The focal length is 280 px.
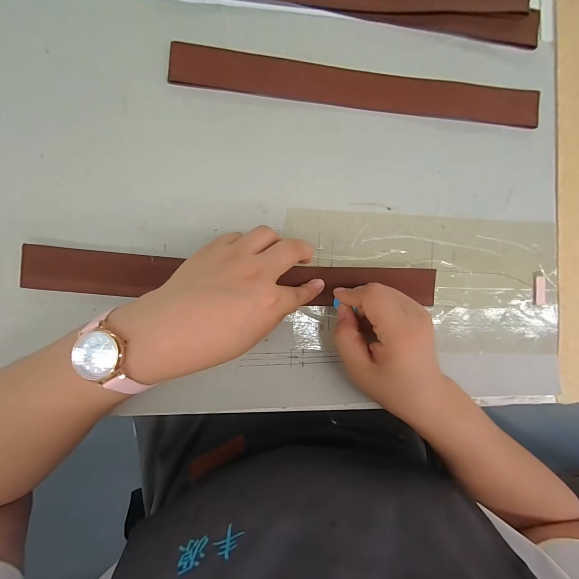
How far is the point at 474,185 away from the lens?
285 mm

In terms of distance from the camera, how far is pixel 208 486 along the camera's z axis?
24.0cm

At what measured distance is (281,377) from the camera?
0.256 m

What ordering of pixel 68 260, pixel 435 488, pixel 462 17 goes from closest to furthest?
pixel 435 488, pixel 68 260, pixel 462 17

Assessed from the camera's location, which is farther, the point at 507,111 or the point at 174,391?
the point at 507,111

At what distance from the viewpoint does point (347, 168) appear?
0.267 meters

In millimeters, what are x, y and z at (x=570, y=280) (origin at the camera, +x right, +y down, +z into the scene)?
(288, -9, 290)

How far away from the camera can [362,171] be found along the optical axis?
0.269 m

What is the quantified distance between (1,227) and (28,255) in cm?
3.2

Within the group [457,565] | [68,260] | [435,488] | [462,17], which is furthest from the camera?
[462,17]

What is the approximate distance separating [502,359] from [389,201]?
0.195 meters

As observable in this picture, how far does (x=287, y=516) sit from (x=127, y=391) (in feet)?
0.434

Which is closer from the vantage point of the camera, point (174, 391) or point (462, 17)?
point (174, 391)

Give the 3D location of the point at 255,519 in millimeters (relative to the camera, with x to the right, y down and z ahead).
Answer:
(-22, 151, 185)

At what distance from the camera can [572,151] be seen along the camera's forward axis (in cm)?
29.6

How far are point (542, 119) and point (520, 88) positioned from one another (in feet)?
0.126

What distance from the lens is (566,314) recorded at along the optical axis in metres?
0.292

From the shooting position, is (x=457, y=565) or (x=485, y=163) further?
(x=485, y=163)

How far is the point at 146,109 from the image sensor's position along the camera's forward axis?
25.0cm

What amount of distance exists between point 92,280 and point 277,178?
7.41 inches

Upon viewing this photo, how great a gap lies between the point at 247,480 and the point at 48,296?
0.744ft

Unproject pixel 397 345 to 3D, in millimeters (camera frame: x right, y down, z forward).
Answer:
(74, 39, 195)

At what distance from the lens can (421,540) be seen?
174mm
